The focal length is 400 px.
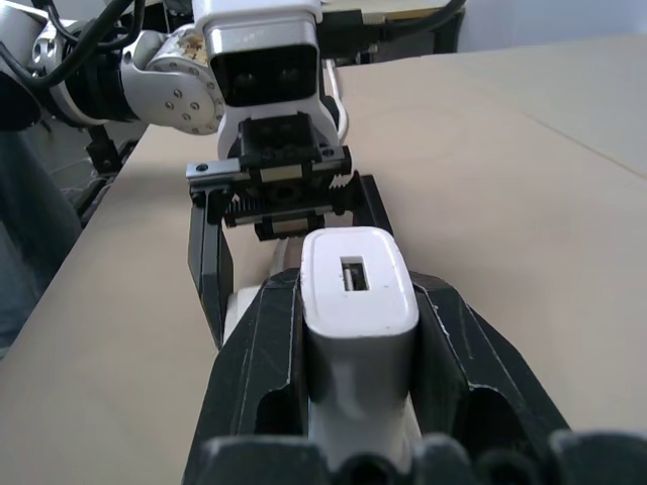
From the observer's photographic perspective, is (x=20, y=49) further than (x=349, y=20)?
Yes

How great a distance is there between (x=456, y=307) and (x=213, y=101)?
0.22 m

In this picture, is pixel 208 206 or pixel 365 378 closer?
pixel 365 378

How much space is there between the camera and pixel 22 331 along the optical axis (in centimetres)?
20.2

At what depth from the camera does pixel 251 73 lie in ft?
0.50

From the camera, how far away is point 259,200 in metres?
0.18

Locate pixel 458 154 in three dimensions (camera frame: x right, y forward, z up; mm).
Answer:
(115, 329, 72)

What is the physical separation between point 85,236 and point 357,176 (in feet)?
0.67

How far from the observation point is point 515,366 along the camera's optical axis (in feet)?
0.20

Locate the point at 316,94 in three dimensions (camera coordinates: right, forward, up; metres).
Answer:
(-0.001, 0.174, 0.064)

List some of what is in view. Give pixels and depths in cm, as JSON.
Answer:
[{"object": "white charger", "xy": [355, 293], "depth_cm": 7.7}]

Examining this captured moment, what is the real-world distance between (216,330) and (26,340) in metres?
0.12

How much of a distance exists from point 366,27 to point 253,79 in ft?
0.17

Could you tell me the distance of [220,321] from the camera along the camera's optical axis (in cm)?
14.2

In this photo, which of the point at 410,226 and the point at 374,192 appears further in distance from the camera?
the point at 410,226

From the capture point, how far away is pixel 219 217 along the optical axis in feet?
0.54

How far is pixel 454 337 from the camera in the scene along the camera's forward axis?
66 mm

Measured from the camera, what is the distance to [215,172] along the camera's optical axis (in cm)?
16.2
